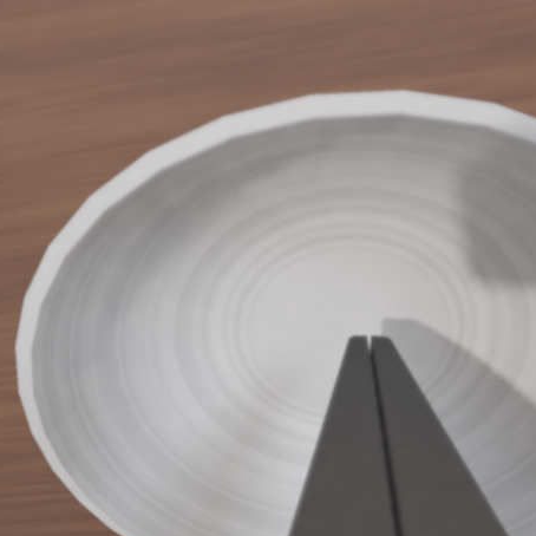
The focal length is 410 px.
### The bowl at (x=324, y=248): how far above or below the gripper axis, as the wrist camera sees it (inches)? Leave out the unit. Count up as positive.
0.6

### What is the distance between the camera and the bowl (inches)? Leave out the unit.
4.7

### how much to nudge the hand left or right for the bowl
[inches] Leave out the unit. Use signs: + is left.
0.5

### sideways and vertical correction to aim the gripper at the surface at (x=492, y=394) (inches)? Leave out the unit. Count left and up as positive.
-1.8, -1.4

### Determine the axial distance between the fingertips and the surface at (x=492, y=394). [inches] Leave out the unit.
0.7

